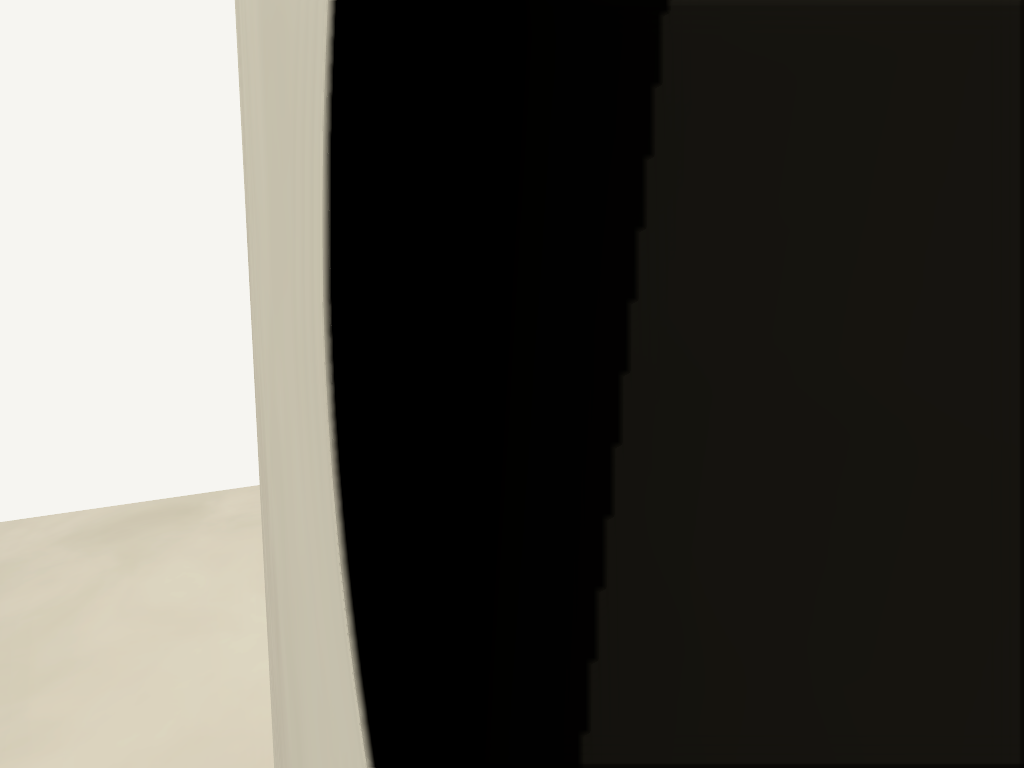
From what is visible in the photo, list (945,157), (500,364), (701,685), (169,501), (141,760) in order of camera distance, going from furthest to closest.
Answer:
(169,501) > (141,760) > (500,364) > (701,685) > (945,157)

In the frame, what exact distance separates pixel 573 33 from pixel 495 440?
0.280 feet

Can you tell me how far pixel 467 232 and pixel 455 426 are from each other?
0.184 feet

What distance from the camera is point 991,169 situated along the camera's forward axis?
3.6 centimetres

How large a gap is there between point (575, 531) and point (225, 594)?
1106 millimetres

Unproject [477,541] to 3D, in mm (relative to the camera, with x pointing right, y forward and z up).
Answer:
(-10, 122, -44)

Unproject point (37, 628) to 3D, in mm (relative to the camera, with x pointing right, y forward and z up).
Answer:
(-867, 792, -447)

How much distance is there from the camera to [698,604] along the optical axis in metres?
0.061

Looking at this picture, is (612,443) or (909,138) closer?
(909,138)

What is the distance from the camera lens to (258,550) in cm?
106.6

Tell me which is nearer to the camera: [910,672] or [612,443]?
[910,672]

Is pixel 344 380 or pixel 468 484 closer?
pixel 468 484

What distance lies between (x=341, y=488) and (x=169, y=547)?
107.8 centimetres

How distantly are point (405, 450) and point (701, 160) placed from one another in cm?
14.8

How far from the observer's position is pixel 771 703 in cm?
5.3

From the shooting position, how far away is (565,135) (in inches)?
3.21

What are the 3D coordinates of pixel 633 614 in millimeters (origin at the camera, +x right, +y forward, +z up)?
(20, 72, -38)

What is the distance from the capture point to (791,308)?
0.049 meters

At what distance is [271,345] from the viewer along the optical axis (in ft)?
0.198

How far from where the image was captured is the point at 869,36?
4.2 cm

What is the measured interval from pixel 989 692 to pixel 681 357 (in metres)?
0.042

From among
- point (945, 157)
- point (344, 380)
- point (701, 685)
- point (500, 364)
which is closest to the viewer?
point (945, 157)

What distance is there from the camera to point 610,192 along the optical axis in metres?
0.072
